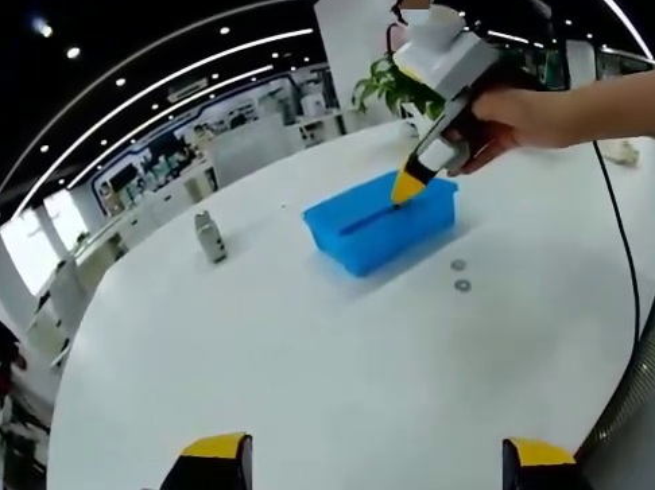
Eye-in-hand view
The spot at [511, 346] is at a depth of 7 in.
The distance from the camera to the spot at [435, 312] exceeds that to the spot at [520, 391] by 3 in.
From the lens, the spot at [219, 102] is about 174 in away.
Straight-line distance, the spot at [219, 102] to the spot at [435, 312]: 212 in.
